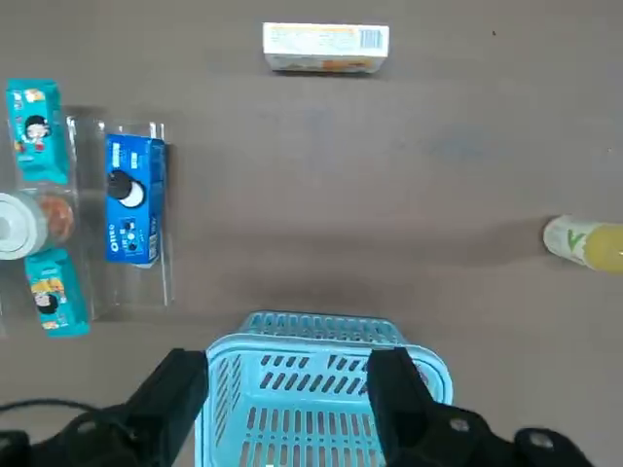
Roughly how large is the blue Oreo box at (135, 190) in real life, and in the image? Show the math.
True size ≈ 17.6 cm
Endpoints: (135, 135), (135, 264)
Apparent size = 264 - 135 = 129 px
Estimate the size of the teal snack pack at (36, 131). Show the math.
True size ≈ 12.0 cm
Endpoints: (30, 79), (43, 181)
Apparent size = √((43 - 30)² + (181 - 79)²) = 103 px
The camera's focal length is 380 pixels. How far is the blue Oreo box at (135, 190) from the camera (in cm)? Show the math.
Depth = focal length × true size / apparent size = 380 × 17.6 / 129 = 51.8 cm
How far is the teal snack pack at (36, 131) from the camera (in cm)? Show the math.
Depth = focal length × true size / apparent size = 380 × 12.0 / 103 = 44.3 cm
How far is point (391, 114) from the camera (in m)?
0.574
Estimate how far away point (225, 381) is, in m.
0.539
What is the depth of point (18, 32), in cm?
54.5
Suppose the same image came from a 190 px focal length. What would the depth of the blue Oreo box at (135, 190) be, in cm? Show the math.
Depth = focal length × true size / apparent size = 190 × 17.6 / 129 = 25.9 cm
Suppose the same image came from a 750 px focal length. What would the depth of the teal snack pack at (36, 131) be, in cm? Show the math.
Depth = focal length × true size / apparent size = 750 × 12.0 / 103 = 87.4 cm
